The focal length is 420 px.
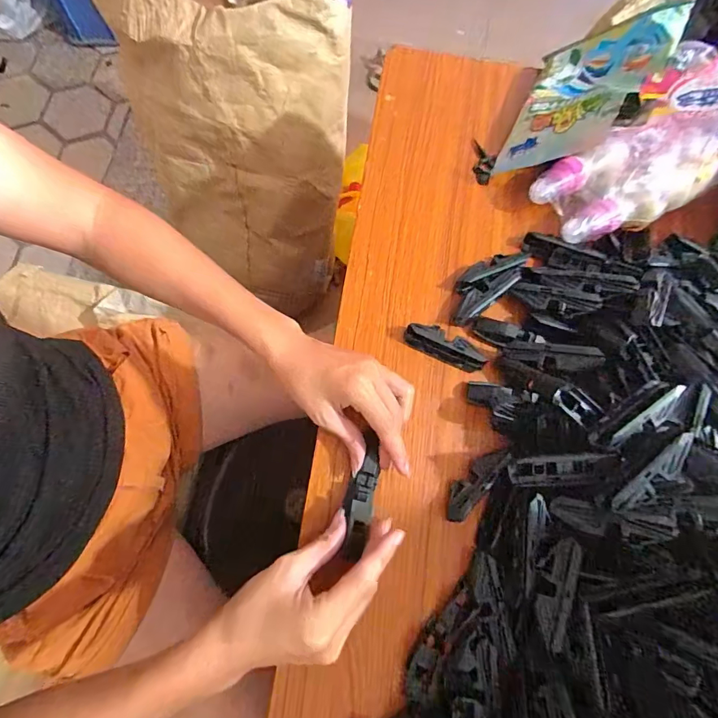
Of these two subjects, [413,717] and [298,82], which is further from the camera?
[298,82]

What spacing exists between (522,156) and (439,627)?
41.4 centimetres

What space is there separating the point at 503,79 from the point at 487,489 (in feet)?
1.378

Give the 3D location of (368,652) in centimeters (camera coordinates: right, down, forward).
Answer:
(0.6, 22.0, 32.1)

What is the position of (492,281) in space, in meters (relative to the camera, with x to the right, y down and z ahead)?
(0.117, -0.069, 0.382)

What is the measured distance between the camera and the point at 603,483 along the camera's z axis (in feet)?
0.983

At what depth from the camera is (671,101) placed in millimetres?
315

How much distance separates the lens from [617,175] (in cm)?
38.5

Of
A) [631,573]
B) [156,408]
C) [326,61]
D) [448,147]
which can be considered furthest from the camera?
[326,61]

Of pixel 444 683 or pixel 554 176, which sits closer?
pixel 444 683

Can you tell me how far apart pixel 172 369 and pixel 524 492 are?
0.416 meters

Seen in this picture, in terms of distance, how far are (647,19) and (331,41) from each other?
35.6 cm

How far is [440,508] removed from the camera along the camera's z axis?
0.352 meters

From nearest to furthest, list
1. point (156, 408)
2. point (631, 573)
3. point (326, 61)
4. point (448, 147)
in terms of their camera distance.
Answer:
point (631, 573) → point (448, 147) → point (156, 408) → point (326, 61)

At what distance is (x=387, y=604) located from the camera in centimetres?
33.4

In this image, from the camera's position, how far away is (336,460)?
350 millimetres

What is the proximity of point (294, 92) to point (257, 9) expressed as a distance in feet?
0.323

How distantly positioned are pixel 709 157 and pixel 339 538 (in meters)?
0.451

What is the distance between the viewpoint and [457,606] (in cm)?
32.4

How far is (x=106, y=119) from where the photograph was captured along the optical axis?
1179 millimetres

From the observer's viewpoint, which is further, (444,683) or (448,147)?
(448,147)

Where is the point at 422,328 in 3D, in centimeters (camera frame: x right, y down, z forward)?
(5.3, -2.7, 36.5)

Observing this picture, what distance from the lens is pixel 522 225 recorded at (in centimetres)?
42.3
